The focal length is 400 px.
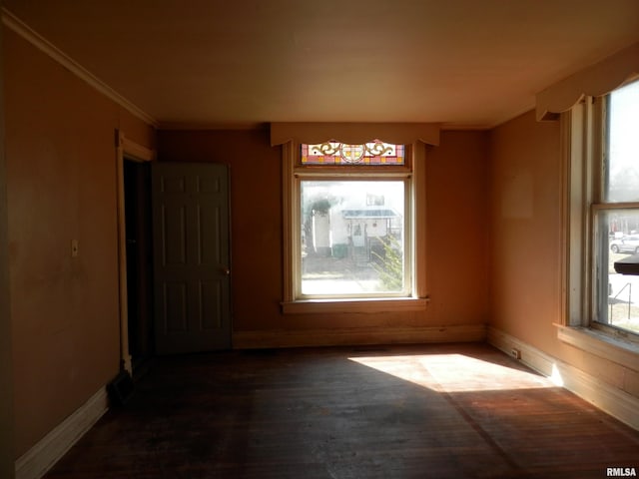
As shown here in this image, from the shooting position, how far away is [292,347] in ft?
14.3

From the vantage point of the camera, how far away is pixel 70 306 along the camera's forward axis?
2.55 metres

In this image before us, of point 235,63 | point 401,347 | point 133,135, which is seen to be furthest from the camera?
point 401,347

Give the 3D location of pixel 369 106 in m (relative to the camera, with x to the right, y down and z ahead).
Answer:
(0.47, -1.23, 3.65)

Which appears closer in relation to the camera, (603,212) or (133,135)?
(603,212)

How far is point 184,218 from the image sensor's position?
4117mm

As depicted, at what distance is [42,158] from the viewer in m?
2.28

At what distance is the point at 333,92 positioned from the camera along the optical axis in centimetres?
325

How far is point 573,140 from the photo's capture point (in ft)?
10.1

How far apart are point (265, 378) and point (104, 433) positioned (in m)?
1.29

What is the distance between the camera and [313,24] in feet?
6.98

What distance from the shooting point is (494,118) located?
161 inches

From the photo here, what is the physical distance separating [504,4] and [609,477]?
252 centimetres

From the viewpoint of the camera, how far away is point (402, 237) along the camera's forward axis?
457cm

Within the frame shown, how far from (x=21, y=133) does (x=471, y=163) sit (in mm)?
4073

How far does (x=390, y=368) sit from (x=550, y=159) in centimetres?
232

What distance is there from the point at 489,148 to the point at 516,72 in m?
1.66

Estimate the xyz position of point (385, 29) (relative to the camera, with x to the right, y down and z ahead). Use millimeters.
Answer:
(369, -1167, 2195)

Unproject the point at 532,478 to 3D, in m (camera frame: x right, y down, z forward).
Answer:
(1.14, 1.28, 2.12)

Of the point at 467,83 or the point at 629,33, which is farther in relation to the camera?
the point at 467,83

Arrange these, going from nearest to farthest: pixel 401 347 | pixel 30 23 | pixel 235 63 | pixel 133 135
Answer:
pixel 30 23 < pixel 235 63 < pixel 133 135 < pixel 401 347

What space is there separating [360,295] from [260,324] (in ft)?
3.87

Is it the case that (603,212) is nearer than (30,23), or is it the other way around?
(30,23)
